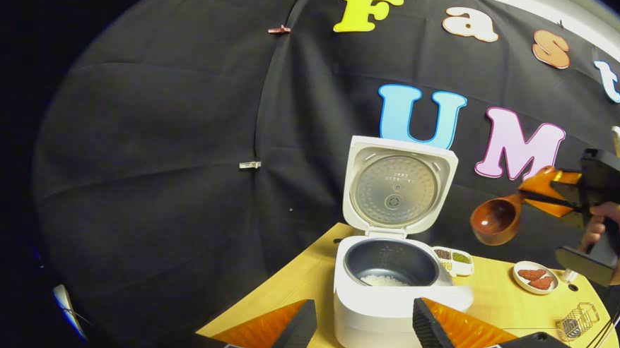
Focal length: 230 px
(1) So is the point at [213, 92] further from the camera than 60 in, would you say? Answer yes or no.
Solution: No
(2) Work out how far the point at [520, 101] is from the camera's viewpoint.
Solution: 20.8 in
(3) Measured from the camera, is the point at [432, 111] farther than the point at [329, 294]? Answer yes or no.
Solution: Yes
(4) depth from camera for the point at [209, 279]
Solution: 32.7 in
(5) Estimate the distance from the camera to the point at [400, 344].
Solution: 10.0 in
